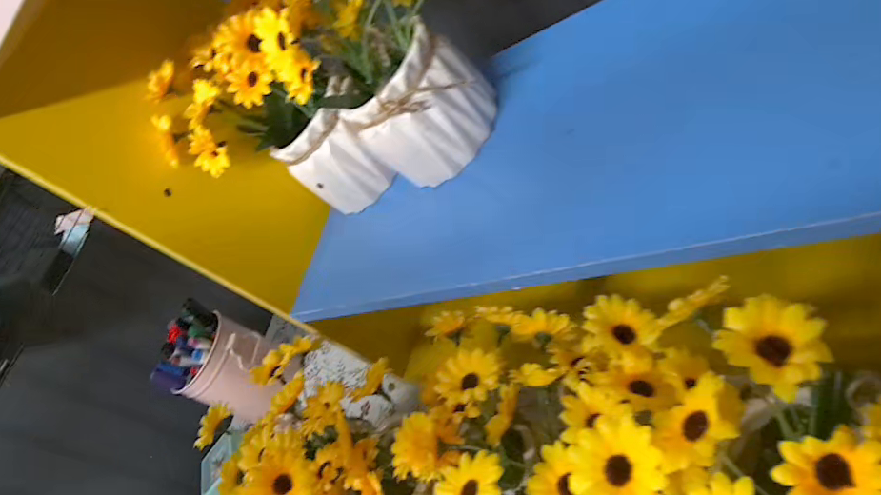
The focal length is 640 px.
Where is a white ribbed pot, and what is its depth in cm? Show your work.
Position in the image: (421, 126)
Endpoints: (385, 164), (469, 60)
Apparent span = sqrt((469 - 385)^2 + (164 - 60)^2) = 134 px
Real span ≈ 9.1 cm
Depth = focal length * real span / apparent span = 640 * 9.1 / 134 = 43.5 cm
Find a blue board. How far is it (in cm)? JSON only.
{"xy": [790, 94], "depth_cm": 29.9}
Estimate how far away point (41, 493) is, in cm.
71.6
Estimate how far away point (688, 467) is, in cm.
24.8
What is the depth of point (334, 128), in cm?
50.1
